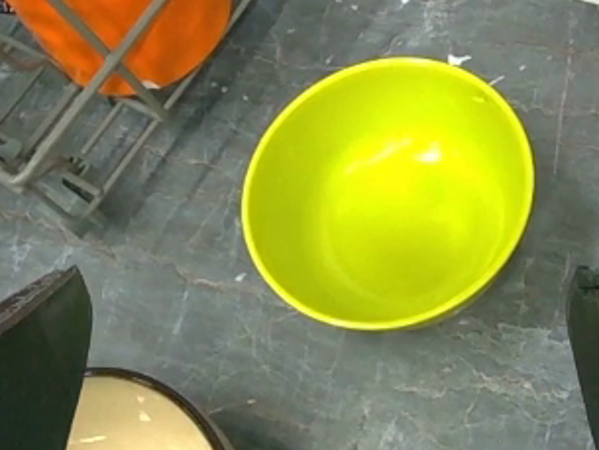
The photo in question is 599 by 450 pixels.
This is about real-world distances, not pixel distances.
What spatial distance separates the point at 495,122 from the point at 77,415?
0.195 meters

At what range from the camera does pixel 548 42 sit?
37.9 cm

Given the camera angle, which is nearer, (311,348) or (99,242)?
(311,348)

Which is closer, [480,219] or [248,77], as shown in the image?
[480,219]

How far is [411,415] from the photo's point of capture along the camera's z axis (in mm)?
335

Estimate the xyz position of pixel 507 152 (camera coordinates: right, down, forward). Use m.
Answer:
(0.081, -0.028, 0.323)

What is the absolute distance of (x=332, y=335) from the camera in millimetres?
360

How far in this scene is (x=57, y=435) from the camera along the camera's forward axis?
0.135 m

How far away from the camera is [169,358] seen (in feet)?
1.252

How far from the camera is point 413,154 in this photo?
0.366m

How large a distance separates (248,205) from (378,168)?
6.6cm

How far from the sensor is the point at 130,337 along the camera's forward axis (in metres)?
0.393

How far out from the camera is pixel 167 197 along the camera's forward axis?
0.417 meters

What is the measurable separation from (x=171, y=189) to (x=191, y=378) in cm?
9.6

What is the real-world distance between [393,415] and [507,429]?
0.146 feet

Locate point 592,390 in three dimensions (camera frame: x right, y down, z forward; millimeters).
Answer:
(47, 26, 136)

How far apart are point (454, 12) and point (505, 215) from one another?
123 millimetres

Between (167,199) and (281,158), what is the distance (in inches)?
3.43

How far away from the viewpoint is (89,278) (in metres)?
0.414

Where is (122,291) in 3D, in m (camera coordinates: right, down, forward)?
(-0.082, 0.031, 0.404)
